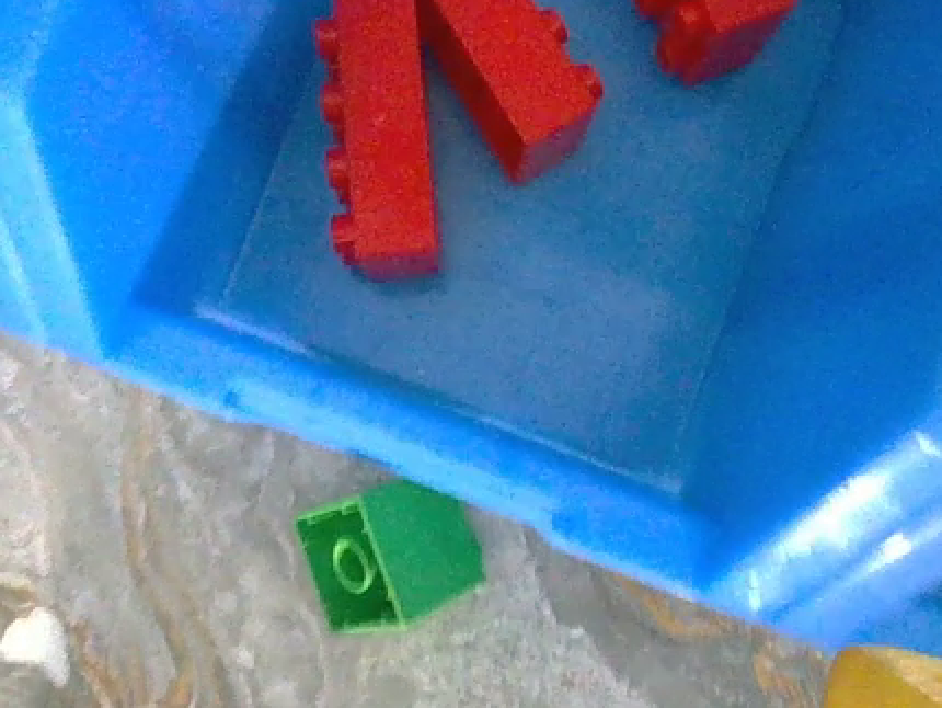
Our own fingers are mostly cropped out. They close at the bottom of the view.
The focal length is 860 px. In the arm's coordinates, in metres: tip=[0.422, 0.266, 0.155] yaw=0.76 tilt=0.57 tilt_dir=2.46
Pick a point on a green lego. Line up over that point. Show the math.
Green lego: at (391, 551)
Where the gripper would land: (443, 576)
Gap right in the picture ≈ -0.011 m
Gap up in the picture ≈ 0.007 m
Picture right, in the arm's axes = (cos(yaw), sin(yaw)) = (cos(0.76), sin(0.76)) = (0.725, 0.689)
Picture up, in the arm's axes = (-sin(yaw), cos(yaw)) = (-0.689, 0.725)
Move = gap right * picture right + gap up * picture up = -0.011 * (0.725, 0.689) + 0.007 * (-0.689, 0.725) = (-0.013, -0.003) m
Goal = tip + move = (0.422, 0.266) + (-0.013, -0.003) = (0.409, 0.263) m
Distance to move = sqrt((-0.013)^2 + (-0.003)^2) = 0.013 m
Lined up to begin with (within 0.02 m)? 0.013 < 0.02, so yes
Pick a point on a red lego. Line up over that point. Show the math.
Red lego: at (498, 47)
Where the gripper would land: (443, 576)
Gap right in the picture ≈ 0.017 m
Gap up in the picture ≈ 0.122 m
Picture right, in the arm's axes = (cos(yaw), sin(yaw)) = (cos(0.76), sin(0.76)) = (0.725, 0.689)
Picture up, in the arm's axes = (-sin(yaw), cos(yaw)) = (-0.689, 0.725)
Move = gap right * picture right + gap up * picture up = 0.017 * (0.725, 0.689) + 0.122 * (-0.689, 0.725) = (-0.072, 0.100) m
Goal = tip + move = (0.422, 0.266) + (-0.072, 0.100) = (0.350, 0.366) m
Distance to move = sqrt((-0.072)^2 + 0.100^2) = 0.123 m
Lined up to begin with (within 0.02 m)? 0.123 >= 0.02, so no
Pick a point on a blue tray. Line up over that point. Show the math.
Blue tray: at (767, 354)
Where the gripper would land: (443, 576)
Gap right in the picture ≈ 0.070 m
Gap up in the picture ≈ 0.048 m
Picture right, in the arm's axes = (cos(yaw), sin(yaw)) = (cos(0.76), sin(0.76)) = (0.725, 0.689)
Picture up, in the arm's axes = (-sin(yaw), cos(yaw)) = (-0.689, 0.725)
Move = gap right * picture right + gap up * picture up = 0.070 * (0.725, 0.689) + 0.048 * (-0.689, 0.725) = (0.018, 0.083) m
Goal = tip + move = (0.422, 0.266) + (0.018, 0.083) = (0.440, 0.349) m
Distance to move = sqrt(0.018^2 + 0.083^2) = 0.085 m
Lined up to begin with (within 0.02 m)? 0.085 >= 0.02, so no
